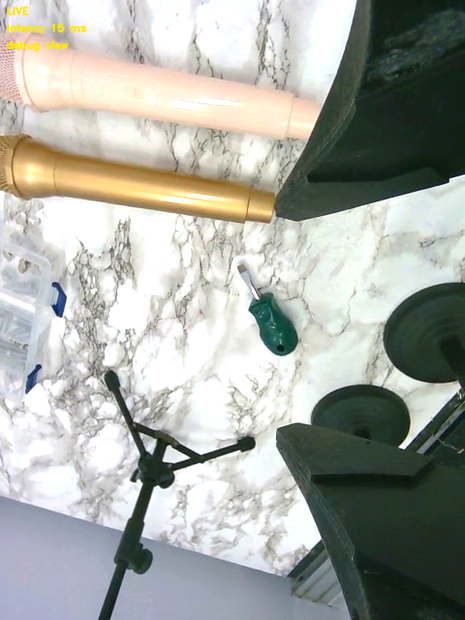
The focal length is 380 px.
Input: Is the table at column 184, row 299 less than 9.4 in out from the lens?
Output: No
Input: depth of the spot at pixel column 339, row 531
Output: 3 in
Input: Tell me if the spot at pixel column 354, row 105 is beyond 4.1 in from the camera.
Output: No
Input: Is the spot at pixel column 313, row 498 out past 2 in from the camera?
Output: Yes
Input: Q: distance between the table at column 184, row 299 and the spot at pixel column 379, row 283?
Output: 7 in
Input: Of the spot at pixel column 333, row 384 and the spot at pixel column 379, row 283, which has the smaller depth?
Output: The spot at pixel column 379, row 283
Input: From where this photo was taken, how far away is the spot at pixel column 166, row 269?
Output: 14 in
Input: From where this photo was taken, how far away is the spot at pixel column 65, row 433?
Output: 20 in
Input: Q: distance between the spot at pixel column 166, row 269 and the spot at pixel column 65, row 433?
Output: 12 in
